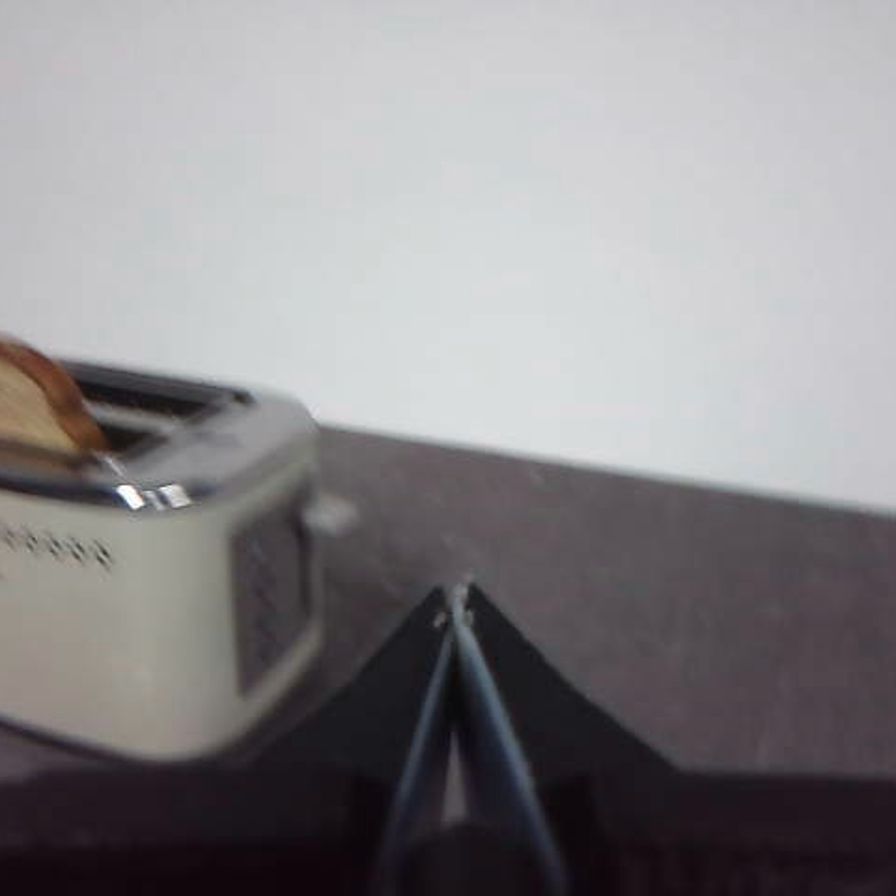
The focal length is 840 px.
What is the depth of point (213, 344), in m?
0.893
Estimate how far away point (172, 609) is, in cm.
40.4
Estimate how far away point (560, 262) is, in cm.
75.7
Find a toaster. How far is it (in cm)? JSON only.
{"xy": [77, 562], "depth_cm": 39.8}
